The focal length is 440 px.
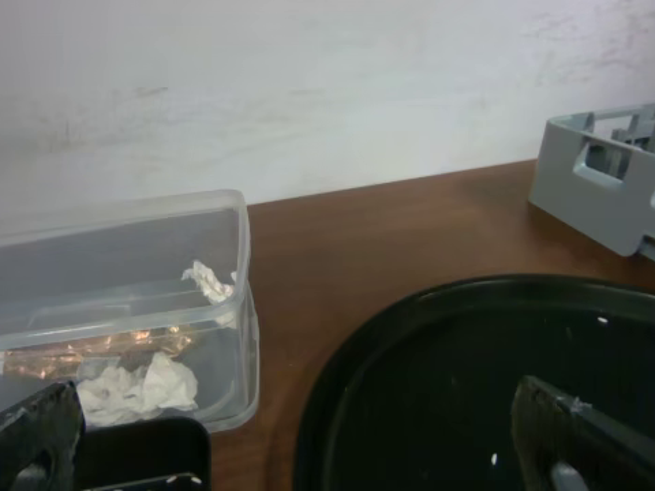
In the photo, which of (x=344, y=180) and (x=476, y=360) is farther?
(x=344, y=180)

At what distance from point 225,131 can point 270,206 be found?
0.119 m

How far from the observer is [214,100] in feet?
1.812

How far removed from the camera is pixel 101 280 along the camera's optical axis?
419 mm

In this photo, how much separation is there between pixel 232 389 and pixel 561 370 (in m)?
0.238

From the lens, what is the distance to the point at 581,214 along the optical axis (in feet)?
1.666

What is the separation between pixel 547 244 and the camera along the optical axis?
1.627ft

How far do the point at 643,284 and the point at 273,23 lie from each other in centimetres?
48.0

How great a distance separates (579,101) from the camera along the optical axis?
702 mm

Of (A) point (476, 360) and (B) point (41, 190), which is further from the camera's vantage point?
(B) point (41, 190)

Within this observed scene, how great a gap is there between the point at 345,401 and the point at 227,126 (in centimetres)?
39.9

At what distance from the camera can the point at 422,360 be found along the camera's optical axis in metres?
0.342

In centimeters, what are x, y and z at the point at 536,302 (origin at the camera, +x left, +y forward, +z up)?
(-18.2, 39.6, -4.9)

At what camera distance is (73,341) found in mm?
306

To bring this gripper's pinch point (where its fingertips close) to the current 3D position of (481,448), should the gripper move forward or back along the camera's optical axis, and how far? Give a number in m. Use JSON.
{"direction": "forward", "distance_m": 0.181}

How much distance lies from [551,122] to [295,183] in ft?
1.084

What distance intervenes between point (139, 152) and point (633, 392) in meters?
0.555

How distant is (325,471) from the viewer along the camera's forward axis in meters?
0.264

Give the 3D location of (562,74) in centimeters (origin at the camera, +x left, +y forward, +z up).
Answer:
(-34.6, 67.2, 25.3)

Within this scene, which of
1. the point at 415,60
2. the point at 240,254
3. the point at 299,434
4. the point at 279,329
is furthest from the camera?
the point at 415,60

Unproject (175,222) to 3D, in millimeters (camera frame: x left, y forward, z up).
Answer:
(139, 396, 21)

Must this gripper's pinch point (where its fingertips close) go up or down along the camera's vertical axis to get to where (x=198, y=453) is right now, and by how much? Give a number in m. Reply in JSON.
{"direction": "down", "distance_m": 0.088}

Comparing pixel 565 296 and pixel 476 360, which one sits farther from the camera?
pixel 565 296

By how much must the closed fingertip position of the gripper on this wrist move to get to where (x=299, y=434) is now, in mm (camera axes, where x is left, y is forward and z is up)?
(11, 179, -84)

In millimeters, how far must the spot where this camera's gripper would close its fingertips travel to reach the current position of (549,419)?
49

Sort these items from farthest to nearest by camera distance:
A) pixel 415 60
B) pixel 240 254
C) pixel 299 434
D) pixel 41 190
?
pixel 415 60
pixel 41 190
pixel 240 254
pixel 299 434

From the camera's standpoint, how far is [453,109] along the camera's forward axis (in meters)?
0.650
